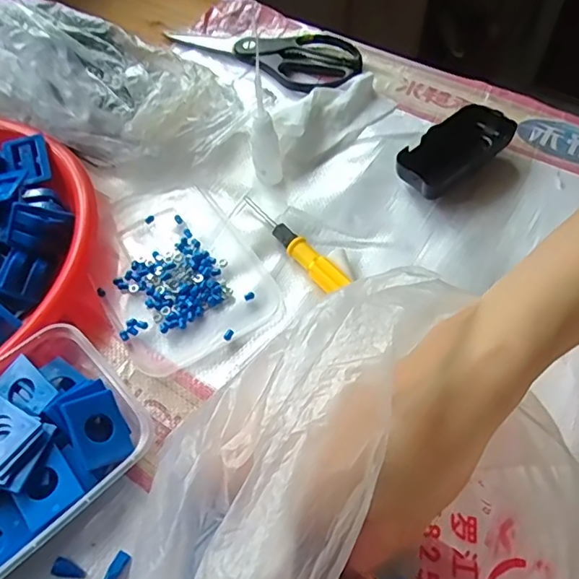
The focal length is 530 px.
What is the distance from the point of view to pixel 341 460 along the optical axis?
0.180 m

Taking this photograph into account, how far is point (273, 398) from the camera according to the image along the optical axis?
20.9 cm

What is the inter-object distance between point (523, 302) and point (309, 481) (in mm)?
123

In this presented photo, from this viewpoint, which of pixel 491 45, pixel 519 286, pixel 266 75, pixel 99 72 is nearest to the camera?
pixel 519 286

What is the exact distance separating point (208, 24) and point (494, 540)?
1.901ft

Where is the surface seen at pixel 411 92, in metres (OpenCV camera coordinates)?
(0.121, -0.194, 0.518)

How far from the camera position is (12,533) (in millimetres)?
285

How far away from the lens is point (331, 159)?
0.476m

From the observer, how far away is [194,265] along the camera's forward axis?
0.401m

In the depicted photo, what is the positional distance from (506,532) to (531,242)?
0.238 metres

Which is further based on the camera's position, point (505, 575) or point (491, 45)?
point (491, 45)

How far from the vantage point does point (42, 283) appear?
396 millimetres

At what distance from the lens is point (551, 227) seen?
0.416 metres

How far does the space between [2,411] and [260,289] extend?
184 mm

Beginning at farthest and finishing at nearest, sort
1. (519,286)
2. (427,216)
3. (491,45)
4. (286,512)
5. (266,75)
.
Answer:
(491,45) > (266,75) > (427,216) > (519,286) > (286,512)

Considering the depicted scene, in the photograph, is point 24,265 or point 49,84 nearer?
point 24,265

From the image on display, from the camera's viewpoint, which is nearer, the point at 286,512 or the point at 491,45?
the point at 286,512

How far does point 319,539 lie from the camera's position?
0.170 meters

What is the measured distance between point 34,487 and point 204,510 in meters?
0.155

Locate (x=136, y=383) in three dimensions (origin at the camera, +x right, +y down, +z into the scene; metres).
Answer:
(-0.105, 0.065, 0.360)

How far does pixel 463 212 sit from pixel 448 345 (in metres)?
0.233

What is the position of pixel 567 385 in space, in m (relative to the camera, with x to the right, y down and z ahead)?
(0.179, 0.062, 0.338)

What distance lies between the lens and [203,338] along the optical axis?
1.234 feet
